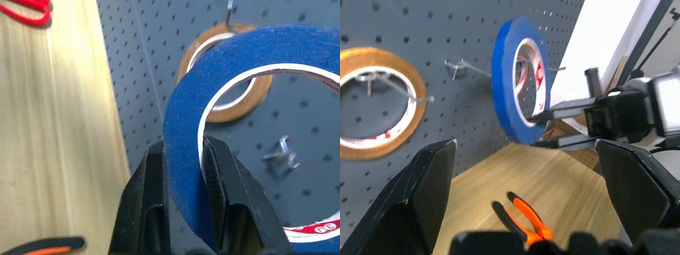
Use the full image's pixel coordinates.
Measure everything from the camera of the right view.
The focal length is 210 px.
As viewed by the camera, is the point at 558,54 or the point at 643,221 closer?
the point at 643,221

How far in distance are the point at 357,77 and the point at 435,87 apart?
0.086 m

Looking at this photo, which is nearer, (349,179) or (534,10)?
(349,179)

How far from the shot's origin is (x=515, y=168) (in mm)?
456

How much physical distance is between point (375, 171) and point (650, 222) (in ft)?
0.867

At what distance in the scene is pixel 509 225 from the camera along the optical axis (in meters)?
0.332

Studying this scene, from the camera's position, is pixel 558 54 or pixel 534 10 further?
pixel 558 54

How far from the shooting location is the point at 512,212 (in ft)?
1.193

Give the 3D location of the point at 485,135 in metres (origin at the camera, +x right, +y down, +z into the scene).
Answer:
(-0.047, 0.013, 0.401)

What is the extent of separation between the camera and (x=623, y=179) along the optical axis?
8.2cm

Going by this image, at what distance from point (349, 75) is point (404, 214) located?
0.495ft

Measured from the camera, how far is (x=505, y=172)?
0.440m

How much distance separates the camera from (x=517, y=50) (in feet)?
0.568

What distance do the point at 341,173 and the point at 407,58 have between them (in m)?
0.133

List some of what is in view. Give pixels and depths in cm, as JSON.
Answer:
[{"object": "bare metal hook", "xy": [461, 67], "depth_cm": 25.8}]

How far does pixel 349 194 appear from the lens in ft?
0.744

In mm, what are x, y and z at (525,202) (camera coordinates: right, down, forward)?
(27, 132, 374)

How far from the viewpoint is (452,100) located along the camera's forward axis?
279 millimetres
